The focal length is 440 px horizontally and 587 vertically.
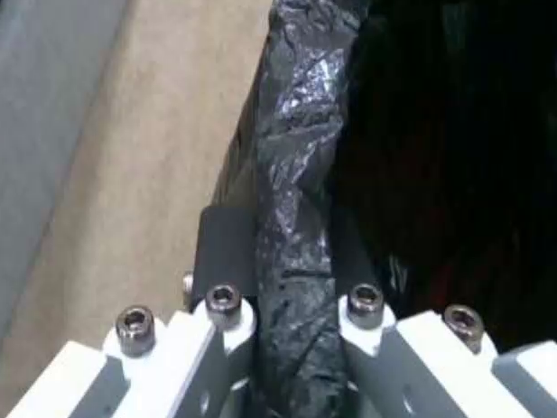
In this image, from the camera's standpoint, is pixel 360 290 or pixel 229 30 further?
pixel 229 30

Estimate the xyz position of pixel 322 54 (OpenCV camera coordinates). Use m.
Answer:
(0.011, -0.031, 0.118)

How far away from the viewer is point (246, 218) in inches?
4.66

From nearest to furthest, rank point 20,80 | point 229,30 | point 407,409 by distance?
point 407,409, point 20,80, point 229,30

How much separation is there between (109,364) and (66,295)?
475mm

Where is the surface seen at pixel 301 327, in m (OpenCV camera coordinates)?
(0.004, 0.019, 0.095)

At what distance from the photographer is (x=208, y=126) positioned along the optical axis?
0.58 m

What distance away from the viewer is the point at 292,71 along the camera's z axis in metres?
0.12

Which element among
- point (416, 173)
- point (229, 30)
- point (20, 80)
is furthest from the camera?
point (229, 30)

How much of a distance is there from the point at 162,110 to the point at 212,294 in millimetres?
534

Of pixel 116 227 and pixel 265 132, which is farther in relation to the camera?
pixel 116 227

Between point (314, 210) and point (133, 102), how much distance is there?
0.56m

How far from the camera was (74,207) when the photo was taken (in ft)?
1.80

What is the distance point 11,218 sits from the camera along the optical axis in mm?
466

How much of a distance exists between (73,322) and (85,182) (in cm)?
14.7

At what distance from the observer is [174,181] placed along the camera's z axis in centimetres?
55.0

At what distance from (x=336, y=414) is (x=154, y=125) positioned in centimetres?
54.3

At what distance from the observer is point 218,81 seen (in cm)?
60.8

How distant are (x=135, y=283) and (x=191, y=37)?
299 mm

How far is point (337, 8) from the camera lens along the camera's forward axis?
0.407 feet

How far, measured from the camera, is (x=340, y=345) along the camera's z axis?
0.10 meters

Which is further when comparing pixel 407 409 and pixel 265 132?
pixel 265 132

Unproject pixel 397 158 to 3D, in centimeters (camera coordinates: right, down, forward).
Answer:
(5.2, -1.7, 20.0)
